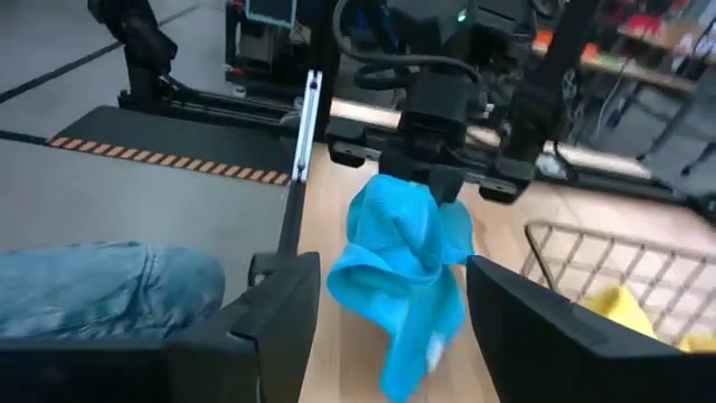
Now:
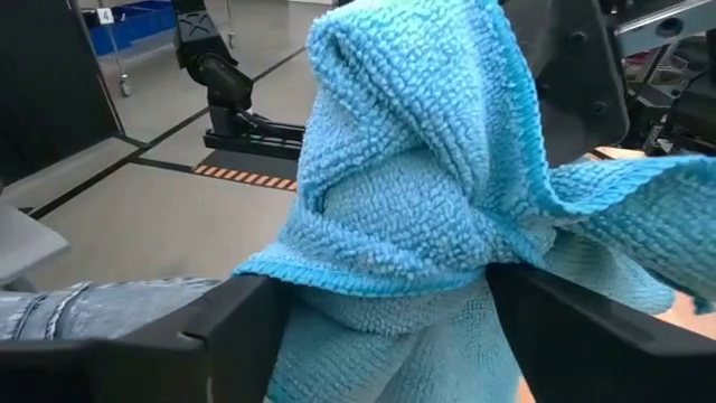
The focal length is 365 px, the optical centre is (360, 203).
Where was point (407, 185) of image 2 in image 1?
moved
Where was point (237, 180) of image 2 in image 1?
[110, 156]
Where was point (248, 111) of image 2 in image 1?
[169, 74]
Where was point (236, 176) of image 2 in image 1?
[109, 151]
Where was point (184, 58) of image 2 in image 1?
[103, 13]
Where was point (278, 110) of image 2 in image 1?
hidden
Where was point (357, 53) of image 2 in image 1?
moved
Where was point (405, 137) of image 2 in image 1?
moved
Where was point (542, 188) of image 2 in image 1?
moved
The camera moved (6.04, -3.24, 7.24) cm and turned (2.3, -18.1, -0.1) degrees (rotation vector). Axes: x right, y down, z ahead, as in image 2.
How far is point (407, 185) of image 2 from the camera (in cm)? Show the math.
Match in image 1: it moved, so can't triangulate
Depth by eye ~ 8.4 cm
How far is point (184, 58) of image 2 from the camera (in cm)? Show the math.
Match in image 1: (103, 13)
Lens distortion: small
Corrected for the turn = (103, 13) rotated by (-2.3, 18.1, 0.1) degrees = (251, 56)
Disparity in x = 251 - 184 = 67 px
Pixels from centre = 251 - 360 = -109 px
Depth = (focal length * move right - pixels from centre * move ahead) / disparity = (365 * 6.04 - (-109) * 7.24) / 67 = (2204.6 - (-789.16)) / 67 = 2993.76 / 67 = 44.7 cm
